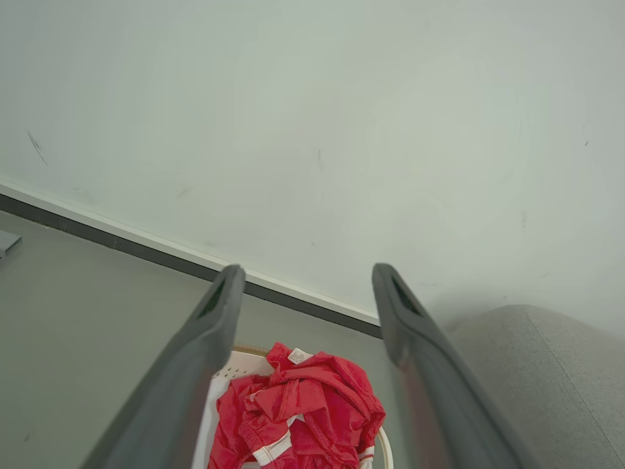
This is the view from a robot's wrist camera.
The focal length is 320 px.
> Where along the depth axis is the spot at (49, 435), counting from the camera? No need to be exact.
389 mm
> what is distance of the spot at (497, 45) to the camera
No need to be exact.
480 mm
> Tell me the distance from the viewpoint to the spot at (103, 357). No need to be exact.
497 mm
